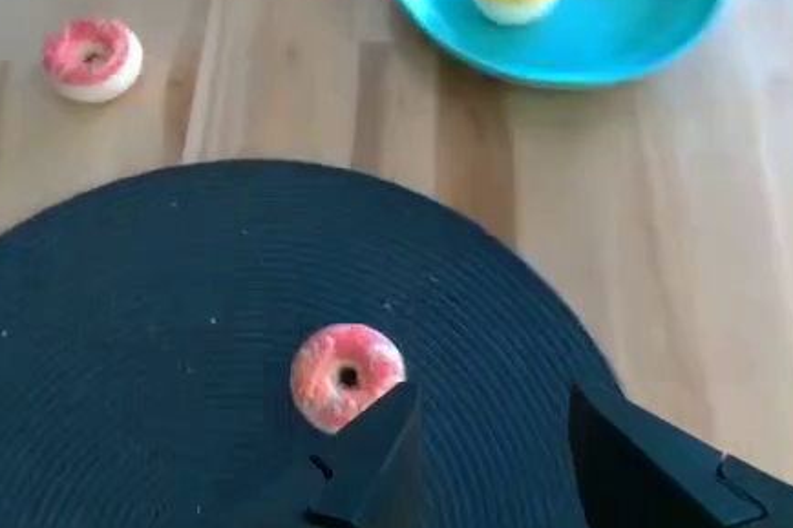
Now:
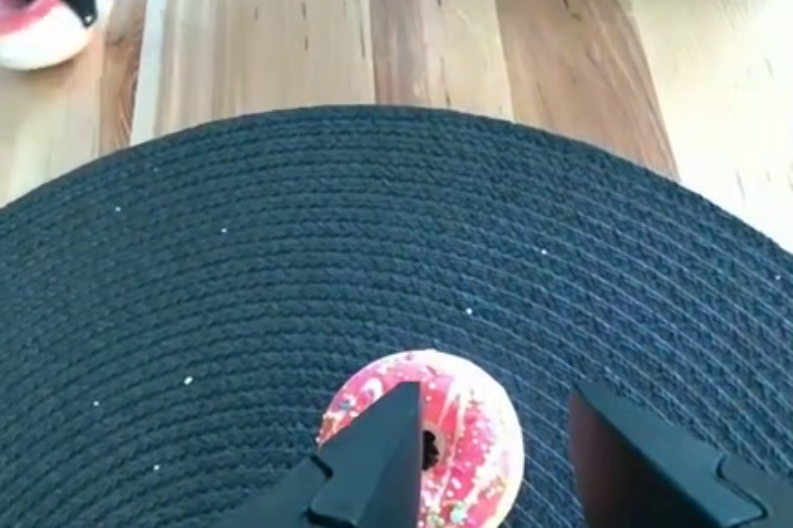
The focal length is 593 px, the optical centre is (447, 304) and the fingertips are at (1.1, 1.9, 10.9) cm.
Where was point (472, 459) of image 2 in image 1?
[376, 383]
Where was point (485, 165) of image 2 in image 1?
[411, 221]
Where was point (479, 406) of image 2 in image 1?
[384, 357]
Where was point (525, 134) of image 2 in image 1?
[439, 208]
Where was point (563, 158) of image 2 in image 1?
[458, 227]
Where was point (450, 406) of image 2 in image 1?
[368, 355]
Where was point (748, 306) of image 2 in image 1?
[542, 332]
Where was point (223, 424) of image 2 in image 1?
[232, 349]
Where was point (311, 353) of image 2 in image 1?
[288, 315]
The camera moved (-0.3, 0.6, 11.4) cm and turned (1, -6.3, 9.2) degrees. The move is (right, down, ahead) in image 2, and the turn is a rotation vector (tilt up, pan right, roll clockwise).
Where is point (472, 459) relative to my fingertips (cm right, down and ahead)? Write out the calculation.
Match in image 1: (376, 383)
Lens distortion: small
With the camera's turn undone = (376, 383) rotated by (-1, 6.3, -9.2) degrees = (455, 398)
Parallax in y = 398 - 459 = -61 px
Pixels from centre = 398 - 304 = 94 px
Depth = (focal length × move down - pixels from centre × move ahead) / parallax = (593 × 0.6 - 94 × 11.4) / (-61) = (355.8 - 1071.6) / (-61) = -715.8 / (-61) = 11.7 cm
Right of the camera = (x - centre x) × depth / focal length = (472 - 447) × 11.7 / 593 = 0.5 cm
Down from the camera = (y - centre y) × depth / focal length = (459 - 304) × 11.7 / 593 = 3.1 cm
Offset = (right, down, depth) - fingertips = (0.5, 3.1, 11.7) - (1.1, 1.9, 10.9) = (-0.6, 1.2, 0.8) cm
Between the fingers? maybe
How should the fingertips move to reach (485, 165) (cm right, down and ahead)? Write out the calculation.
Match in image 1: (411, 221)
Lens distortion: small
With the camera's turn undone = (411, 221) rotated by (-1, 6.3, -9.2) degrees = (464, 233)
Parallax in y = 233 - 165 = 68 px
Pixels from centre = 233 - 304 = -71 px
Depth = (focal length × move down - pixels from centre × move ahead) / parallax = (593 × 0.6 - (-71) × 11.4) / 68 = (355.8 - (-809.4)) / 68 = 1165.2 / 68 = 17.1 cm
Right of the camera = (x - centre x) × depth / focal length = (485 - 447) × 17.1 / 593 = 1.1 cm
Down from the camera = (y - centre y) × depth / focal length = (165 - 304) × 17.1 / 593 = -4.0 cm
Offset = (right, down, depth) - fingertips = (1.1, -4.0, 17.1) - (1.1, 1.9, 10.9) = (0.0, -5.9, 6.2) cm
Between the fingers? no
